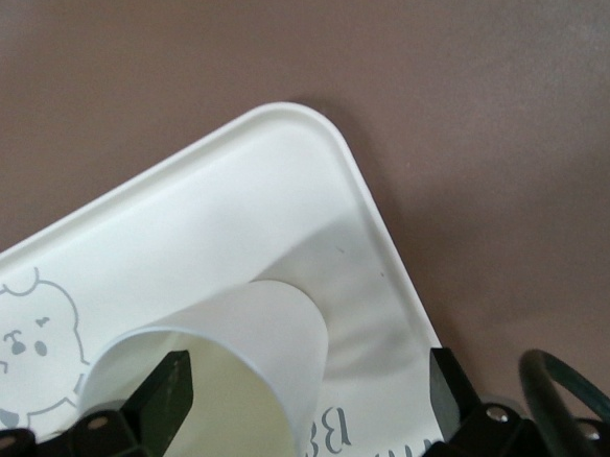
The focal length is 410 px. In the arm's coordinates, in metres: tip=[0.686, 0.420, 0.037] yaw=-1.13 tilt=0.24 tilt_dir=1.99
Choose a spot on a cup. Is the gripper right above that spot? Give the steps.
Cup: pixel (260, 332)
Where the gripper would land: (310, 355)
Gap right in the picture ≈ -0.012 m
Gap up in the picture ≈ 0.018 m
Picture right, in the arm's axes = (cos(yaw), sin(yaw)) = (cos(-1.13), sin(-1.13)) = (0.427, -0.904)
Picture up, in the arm's axes = (-sin(yaw), cos(yaw)) = (0.904, 0.427)
Move = gap right × picture right + gap up × picture up = -0.012 × (0.427, -0.904) + 0.018 × (0.904, 0.427) = (0.011, 0.019) m
Target = tip + move = (0.686, 0.420) + (0.011, 0.019) = (0.697, 0.439) m
Length of the move = √(0.011² + 0.019²) = 0.022 m
Lined up (within 0.02 m)? 0.022 ≥ 0.02, so no
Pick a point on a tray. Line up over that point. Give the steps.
Tray: pixel (240, 196)
Where the gripper would land: (310, 355)
Gap right in the picture ≈ -0.045 m
Gap up in the picture ≈ 0.062 m
Picture right, in the arm's axes = (cos(yaw), sin(yaw)) = (cos(-1.13), sin(-1.13)) = (0.427, -0.904)
Picture up, in the arm's axes = (-sin(yaw), cos(yaw)) = (0.904, 0.427)
Move = gap right × picture right + gap up × picture up = -0.045 × (0.427, -0.904) + 0.062 × (0.904, 0.427) = (0.037, 0.067) m
Target = tip + move = (0.686, 0.420) + (0.037, 0.067) = (0.723, 0.487) m
Length of the move = √(0.037² + 0.067²) = 0.077 m
Lined up before the move (within 0.02 m)? 0.077 ≥ 0.02, so no
